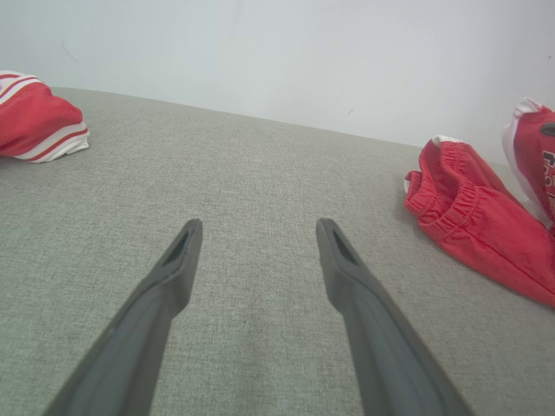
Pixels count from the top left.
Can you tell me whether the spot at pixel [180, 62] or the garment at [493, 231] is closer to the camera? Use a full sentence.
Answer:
Of the spot at pixel [180, 62] and the garment at [493, 231], nearest the camera position is the garment at [493, 231].
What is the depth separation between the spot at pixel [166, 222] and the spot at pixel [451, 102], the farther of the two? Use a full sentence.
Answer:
Along the optical axis, the spot at pixel [451, 102] is offset behind the spot at pixel [166, 222] by 44.6 cm.
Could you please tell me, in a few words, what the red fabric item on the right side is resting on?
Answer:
On the grey-green surface
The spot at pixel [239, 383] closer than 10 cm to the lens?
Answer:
no
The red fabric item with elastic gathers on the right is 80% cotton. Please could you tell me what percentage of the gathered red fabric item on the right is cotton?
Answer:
The gathered red fabric item is 80% cotton.
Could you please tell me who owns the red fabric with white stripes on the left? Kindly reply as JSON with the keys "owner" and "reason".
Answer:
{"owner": null, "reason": "The photo can't show who owns it."}
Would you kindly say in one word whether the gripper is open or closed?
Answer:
Open
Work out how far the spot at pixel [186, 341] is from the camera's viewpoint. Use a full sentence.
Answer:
The z-distance from the camera to the spot at pixel [186, 341] is 15.5 cm.
